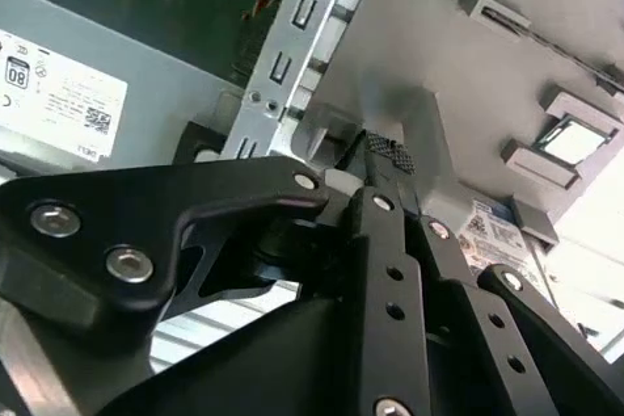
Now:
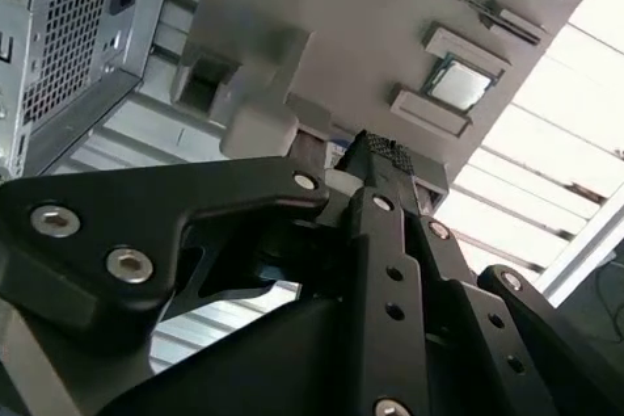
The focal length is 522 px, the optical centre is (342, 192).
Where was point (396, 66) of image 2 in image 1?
[513, 124]
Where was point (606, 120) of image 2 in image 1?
out of view
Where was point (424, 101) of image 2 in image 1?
[536, 156]
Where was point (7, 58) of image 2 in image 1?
hidden
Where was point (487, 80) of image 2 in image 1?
[600, 139]
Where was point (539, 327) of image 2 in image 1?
on the gripper
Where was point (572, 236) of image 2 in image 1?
out of view
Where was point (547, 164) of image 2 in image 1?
out of view
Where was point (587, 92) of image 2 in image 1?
out of view
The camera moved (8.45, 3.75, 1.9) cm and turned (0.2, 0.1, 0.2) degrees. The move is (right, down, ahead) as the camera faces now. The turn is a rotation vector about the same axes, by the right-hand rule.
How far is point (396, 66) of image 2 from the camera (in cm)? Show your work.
In image 1: (513, 124)
Lens distortion: small
With the camera's turn undone = (513, 124) rotated by (-0.2, -0.1, -0.2) degrees = (512, 125)
Disparity in x = 512 - 396 = 116 px
Pixels from centre = 512 - 342 = 170 px
Depth = (focal length * move right - pixels from centre * move ahead) / disparity = (522 * 8.45 - 170 * 1.9) / 116 = (4410.9 - 323) / 116 = 4087.9 / 116 = 35.2 cm
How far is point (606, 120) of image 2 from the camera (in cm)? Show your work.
In image 1: out of view, so can't triangulate
Depth by eye ~ 37.5 cm
